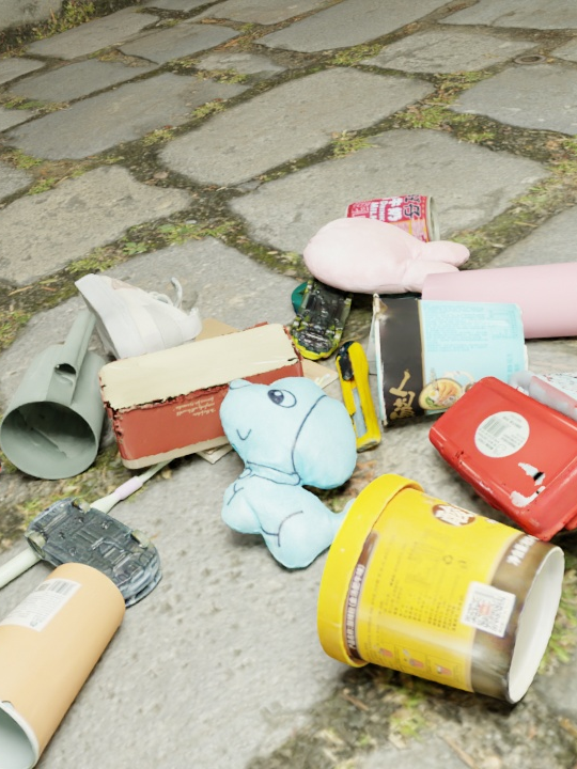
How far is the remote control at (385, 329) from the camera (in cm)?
93.4
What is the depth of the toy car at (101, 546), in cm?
73.8
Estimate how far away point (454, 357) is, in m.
0.750
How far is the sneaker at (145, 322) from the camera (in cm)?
96.6
